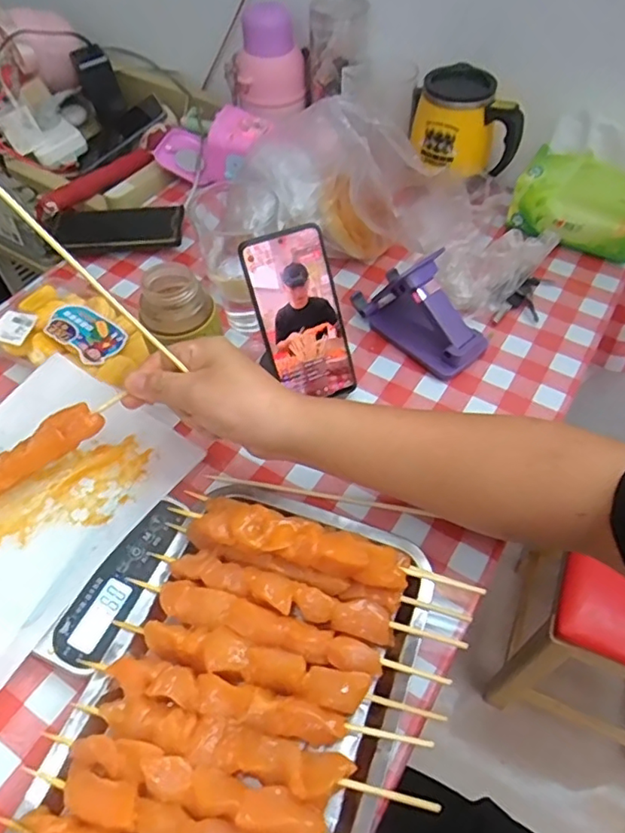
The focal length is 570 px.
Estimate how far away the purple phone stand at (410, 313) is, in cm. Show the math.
Edge pixels: (393, 268), (448, 379)
True span across the view ≈ 12.9 cm
Apparent span = √((448 - 393)² + (379 - 268)²) = 124 px
Depth = focal length · true span / apparent span = 570 · 12.9 / 124 = 59.3 cm
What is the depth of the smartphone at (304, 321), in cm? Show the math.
Edge pixels: (278, 231), (314, 396)
True span across the view ≈ 15.4 cm
Apparent span = √((314 - 278)² + (396 - 231)²) = 169 px
Depth = focal length · true span / apparent span = 570 · 15.4 / 169 = 51.9 cm
